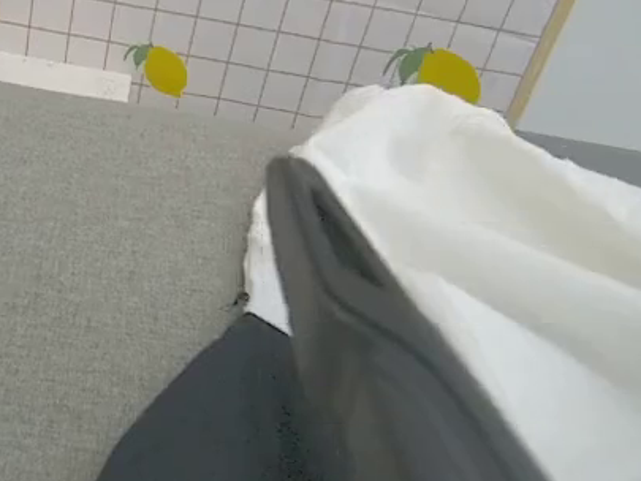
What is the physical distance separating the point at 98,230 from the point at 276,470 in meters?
0.124

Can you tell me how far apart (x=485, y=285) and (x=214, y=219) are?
106 mm

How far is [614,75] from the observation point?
48.75 inches

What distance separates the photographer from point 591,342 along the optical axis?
307mm

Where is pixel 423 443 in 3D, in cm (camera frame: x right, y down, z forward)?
(0.8, 1.7, 7.5)

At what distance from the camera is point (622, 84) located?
49.24 inches

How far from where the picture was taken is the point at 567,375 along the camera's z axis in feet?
0.996

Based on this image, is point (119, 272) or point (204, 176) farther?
point (204, 176)

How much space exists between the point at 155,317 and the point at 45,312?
39 mm

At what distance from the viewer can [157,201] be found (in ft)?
1.105

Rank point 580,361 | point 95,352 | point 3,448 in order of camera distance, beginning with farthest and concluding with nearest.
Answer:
point 580,361 > point 95,352 > point 3,448

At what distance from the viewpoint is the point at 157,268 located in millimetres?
298

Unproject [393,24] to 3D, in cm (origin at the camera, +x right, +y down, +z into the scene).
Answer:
(8.3, -25.0, 93.1)

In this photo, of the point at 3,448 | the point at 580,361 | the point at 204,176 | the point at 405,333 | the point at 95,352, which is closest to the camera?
the point at 405,333

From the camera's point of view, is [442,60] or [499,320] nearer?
[499,320]

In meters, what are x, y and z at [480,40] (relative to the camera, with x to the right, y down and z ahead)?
(0.179, -0.233, 0.959)

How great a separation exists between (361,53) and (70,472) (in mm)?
790

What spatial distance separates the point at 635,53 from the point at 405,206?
0.994 m

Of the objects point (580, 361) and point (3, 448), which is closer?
point (3, 448)

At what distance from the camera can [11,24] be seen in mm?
848

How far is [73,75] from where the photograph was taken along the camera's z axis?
873 mm

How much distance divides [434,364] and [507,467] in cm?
1.2

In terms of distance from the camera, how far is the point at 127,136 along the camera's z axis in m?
0.382
